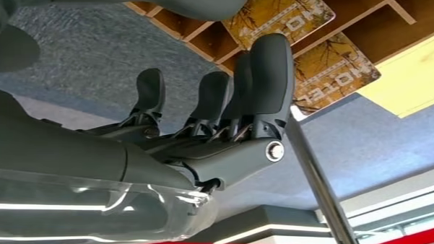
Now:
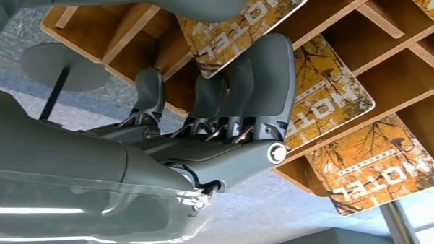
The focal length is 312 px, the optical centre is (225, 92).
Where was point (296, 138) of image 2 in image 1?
hidden
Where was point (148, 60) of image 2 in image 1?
out of view
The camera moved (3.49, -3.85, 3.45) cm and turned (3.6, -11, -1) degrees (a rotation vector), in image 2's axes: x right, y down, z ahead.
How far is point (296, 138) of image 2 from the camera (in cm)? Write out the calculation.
Match in image 1: hidden, so can't triangulate
Depth: about 16.1 cm
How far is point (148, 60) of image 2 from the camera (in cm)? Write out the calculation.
Match in image 1: out of view, so can't triangulate
Depth: about 19.1 cm
